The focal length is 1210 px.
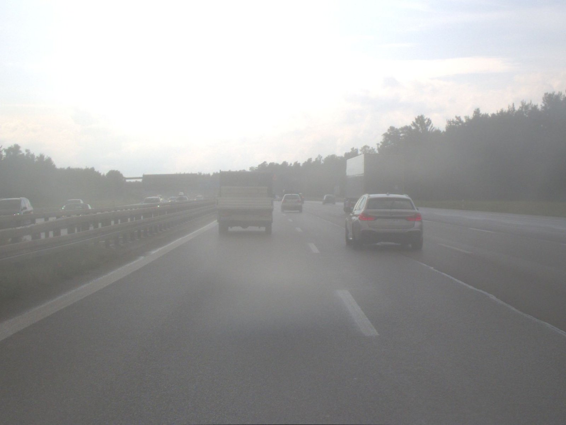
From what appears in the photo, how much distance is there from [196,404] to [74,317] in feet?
20.8

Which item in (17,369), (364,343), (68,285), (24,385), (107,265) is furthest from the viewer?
(107,265)

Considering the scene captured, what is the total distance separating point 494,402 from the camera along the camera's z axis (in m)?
8.55

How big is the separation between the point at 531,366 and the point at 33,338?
4.95 meters

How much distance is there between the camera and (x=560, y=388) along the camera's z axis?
9.35m

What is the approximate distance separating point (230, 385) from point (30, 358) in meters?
2.38

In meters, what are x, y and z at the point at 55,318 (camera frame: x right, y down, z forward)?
(-2.62, 1.21, 13.93)

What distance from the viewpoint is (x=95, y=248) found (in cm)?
2692

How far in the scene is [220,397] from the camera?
8966mm

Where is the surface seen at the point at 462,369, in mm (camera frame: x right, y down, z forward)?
(1523, 1317, 10262)

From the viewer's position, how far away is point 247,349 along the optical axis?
11.6 m

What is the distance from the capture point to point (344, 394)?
888cm

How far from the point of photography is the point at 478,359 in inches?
430

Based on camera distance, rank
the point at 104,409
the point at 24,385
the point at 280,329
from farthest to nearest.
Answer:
the point at 280,329
the point at 24,385
the point at 104,409

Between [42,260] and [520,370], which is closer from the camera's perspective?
[520,370]

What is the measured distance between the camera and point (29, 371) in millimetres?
10192

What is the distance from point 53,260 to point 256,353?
11529 millimetres

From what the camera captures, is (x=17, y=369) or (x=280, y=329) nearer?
(x=17, y=369)

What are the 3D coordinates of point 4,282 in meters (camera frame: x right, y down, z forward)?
(-3.86, 0.96, 16.76)

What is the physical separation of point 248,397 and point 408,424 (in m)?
1.51

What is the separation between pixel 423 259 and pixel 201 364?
20.0 meters

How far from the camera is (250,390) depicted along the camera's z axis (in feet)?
30.4

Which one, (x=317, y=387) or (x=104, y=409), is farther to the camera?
(x=317, y=387)
